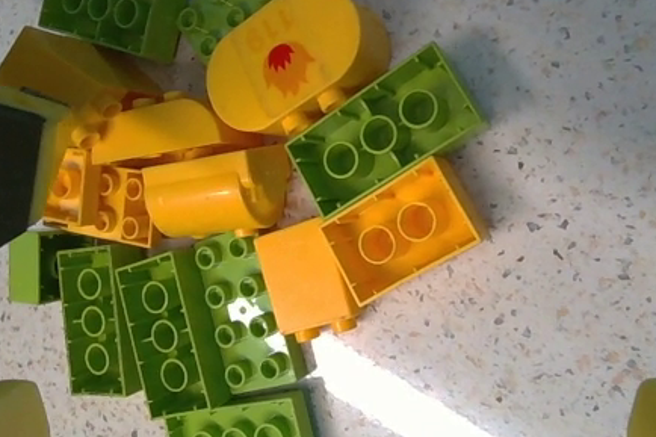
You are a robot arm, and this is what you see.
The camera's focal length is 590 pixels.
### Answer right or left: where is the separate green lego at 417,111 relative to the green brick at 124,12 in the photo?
Right

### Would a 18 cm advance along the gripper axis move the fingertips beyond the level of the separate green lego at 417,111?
Yes

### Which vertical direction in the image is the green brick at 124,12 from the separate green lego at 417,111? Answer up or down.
Up

